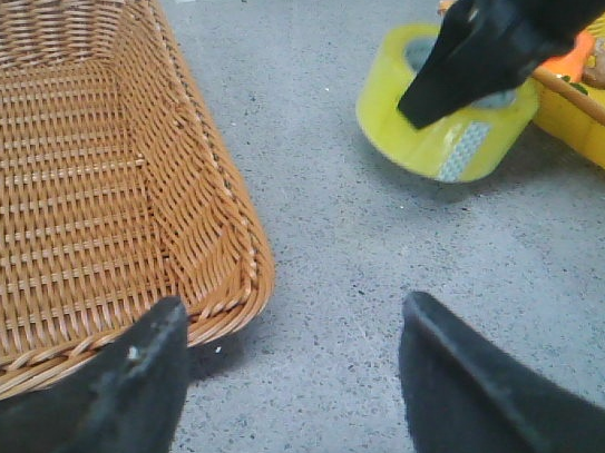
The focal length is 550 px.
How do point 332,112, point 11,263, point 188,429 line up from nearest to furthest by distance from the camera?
point 188,429 → point 11,263 → point 332,112

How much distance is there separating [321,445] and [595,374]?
0.535ft

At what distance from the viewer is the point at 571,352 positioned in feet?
1.06

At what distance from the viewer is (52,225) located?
314mm

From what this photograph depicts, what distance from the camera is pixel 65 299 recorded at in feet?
0.93

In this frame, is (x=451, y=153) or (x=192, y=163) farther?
(x=451, y=153)

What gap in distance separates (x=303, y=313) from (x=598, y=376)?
0.549 ft

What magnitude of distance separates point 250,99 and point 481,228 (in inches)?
8.35

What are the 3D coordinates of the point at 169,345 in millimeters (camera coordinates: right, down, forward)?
(-23, 21, 96)

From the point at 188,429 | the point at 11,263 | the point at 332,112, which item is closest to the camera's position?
the point at 188,429

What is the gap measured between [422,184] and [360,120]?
0.249ft

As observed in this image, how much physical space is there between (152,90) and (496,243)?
0.25 m

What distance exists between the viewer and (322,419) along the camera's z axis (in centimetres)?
27.4

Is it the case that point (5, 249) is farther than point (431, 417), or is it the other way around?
point (5, 249)

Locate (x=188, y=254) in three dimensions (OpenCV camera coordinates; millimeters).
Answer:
(-61, 15, 296)

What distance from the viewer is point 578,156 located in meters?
0.46

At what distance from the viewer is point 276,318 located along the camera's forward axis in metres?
0.31

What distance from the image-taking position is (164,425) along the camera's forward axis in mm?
97

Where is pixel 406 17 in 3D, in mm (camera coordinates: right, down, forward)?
(115, -233, 606)

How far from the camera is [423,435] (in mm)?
102

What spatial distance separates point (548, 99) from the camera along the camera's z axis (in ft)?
1.40

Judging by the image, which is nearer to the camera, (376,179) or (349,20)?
(376,179)

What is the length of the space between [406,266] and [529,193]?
136 millimetres
